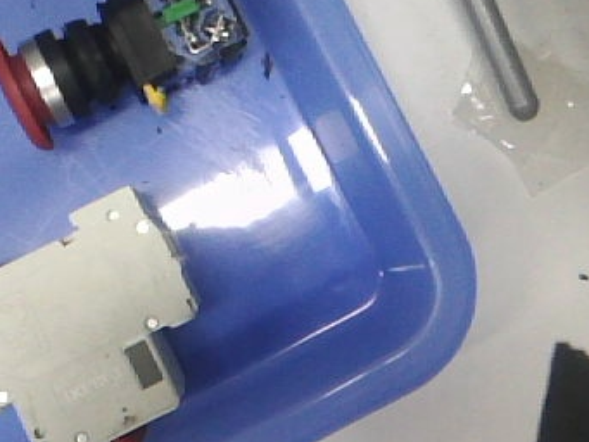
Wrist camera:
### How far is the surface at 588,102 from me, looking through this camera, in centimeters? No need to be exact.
30

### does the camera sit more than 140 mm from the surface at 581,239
yes

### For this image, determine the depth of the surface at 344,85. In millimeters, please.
261

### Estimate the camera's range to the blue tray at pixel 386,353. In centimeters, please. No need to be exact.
26

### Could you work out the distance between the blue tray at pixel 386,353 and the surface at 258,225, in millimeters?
61

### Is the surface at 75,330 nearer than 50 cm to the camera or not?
yes

